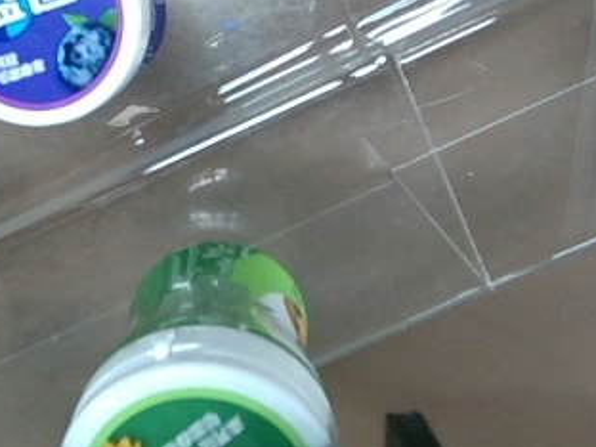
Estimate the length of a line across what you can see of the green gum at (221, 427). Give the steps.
Physical size ≈ 5.2 cm
Edge pixels: (64, 440), (334, 419)
Apparent size = sqrt((334 - 64)^2 + (440 - 419)^2) = 271 px
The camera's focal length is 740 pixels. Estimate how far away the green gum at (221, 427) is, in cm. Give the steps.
Distance from the camera = focal length * physical size / apparent size = 740 * 5.2 / 271 = 14.2 cm
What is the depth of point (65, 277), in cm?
22.8
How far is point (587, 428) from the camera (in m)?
0.383
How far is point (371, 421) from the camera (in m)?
0.387
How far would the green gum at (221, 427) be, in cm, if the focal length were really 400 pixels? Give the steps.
Distance from the camera = focal length * physical size / apparent size = 400 * 5.2 / 271 = 7.7 cm
